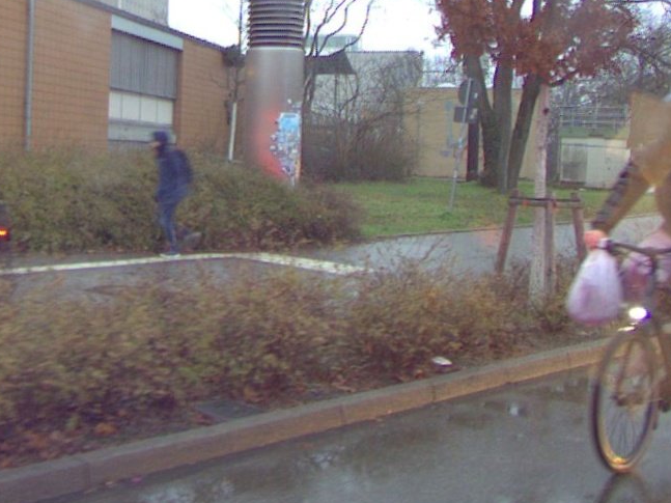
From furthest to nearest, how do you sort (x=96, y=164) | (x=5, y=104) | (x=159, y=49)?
(x=159, y=49) → (x=5, y=104) → (x=96, y=164)

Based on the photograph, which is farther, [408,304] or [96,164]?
[96,164]

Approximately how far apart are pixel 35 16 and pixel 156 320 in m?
17.2

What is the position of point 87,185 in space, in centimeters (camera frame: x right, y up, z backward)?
(-343, 86, -1413)

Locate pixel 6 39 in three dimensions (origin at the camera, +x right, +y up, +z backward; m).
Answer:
(-6.88, 4.30, -20.86)

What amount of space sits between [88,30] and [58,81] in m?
2.09

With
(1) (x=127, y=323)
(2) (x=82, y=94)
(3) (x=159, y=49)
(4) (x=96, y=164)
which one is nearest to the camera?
(1) (x=127, y=323)

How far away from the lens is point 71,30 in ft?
78.4

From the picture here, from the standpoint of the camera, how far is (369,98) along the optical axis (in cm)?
4752

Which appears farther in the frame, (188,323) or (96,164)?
(96,164)

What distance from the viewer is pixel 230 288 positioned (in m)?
7.35

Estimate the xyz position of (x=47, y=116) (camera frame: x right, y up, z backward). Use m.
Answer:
(-6.55, 2.97, -22.97)

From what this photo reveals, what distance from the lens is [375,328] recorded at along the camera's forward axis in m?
7.25

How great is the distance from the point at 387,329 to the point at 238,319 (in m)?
1.15

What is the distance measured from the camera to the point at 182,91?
32.2 m

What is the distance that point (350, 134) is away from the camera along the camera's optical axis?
43.8 meters

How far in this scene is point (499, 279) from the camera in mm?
9782

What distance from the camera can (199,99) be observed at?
3380cm

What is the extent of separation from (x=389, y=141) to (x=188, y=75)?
14.6 metres

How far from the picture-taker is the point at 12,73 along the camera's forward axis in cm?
2116

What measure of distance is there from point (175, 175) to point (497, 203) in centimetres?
1547

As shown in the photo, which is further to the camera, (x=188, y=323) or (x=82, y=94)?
(x=82, y=94)

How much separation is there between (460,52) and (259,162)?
6.34m
